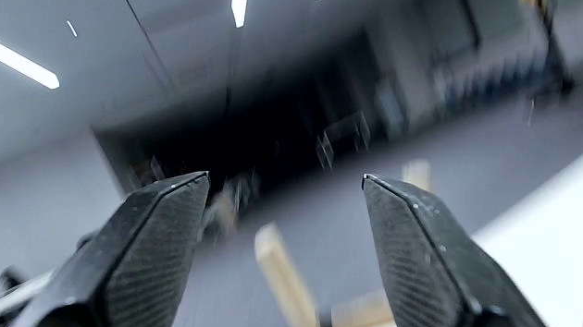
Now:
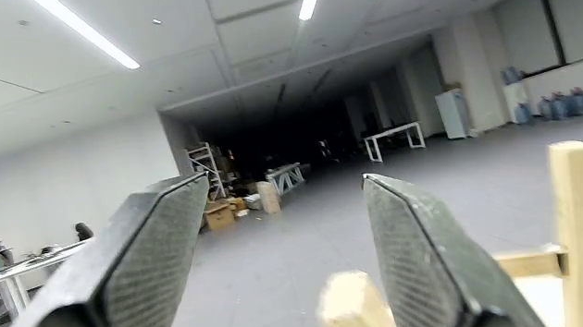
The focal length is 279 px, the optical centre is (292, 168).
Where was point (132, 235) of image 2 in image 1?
on the gripper
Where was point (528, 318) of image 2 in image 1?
on the gripper
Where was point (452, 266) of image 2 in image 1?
on the gripper
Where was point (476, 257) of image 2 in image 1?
on the gripper
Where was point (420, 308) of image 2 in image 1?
on the gripper
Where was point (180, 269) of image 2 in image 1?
on the gripper
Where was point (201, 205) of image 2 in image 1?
on the gripper
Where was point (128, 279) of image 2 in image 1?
on the gripper
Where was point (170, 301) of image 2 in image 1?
on the gripper
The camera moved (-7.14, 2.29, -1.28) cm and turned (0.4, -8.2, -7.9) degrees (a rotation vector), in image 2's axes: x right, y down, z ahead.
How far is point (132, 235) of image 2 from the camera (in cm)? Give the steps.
In image 1: it moves with the camera, so can't triangulate
Estimated depth ≈ 6.0 cm
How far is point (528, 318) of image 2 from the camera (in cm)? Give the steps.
In image 1: it moves with the camera, so can't triangulate
Estimated depth ≈ 4.7 cm
